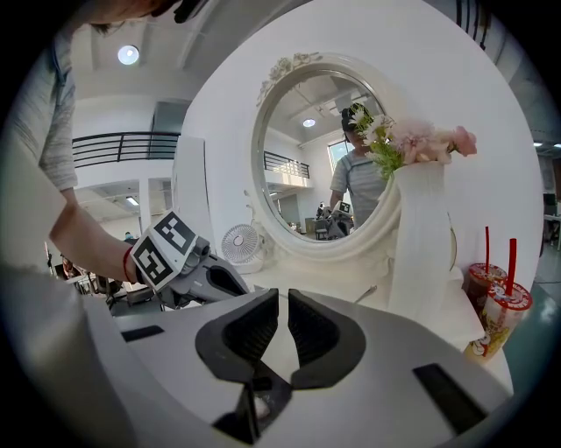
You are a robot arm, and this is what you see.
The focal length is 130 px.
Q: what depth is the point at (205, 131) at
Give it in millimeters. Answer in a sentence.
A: The distance from the camera to the point at (205, 131) is 1052 millimeters.
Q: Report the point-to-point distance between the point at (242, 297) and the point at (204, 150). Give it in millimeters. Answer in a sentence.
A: The real-world distance between the point at (242, 297) and the point at (204, 150) is approximately 1447 millimeters.
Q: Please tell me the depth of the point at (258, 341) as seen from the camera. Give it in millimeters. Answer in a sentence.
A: Relative to the camera, the point at (258, 341) sits at a depth of 72 millimeters.
